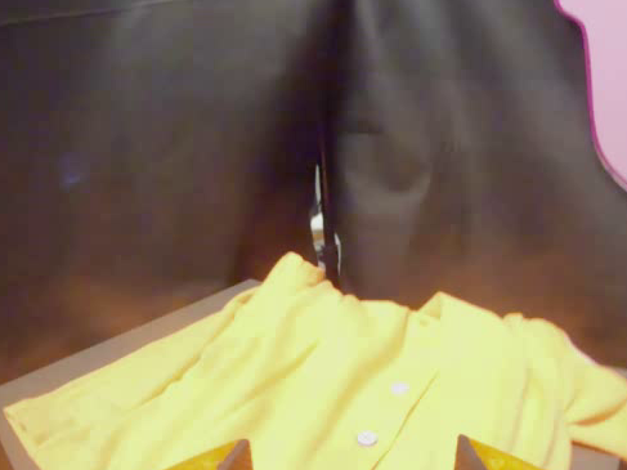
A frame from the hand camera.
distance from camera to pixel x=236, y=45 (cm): 40.6
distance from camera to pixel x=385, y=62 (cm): 46.3
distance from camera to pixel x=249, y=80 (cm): 42.5
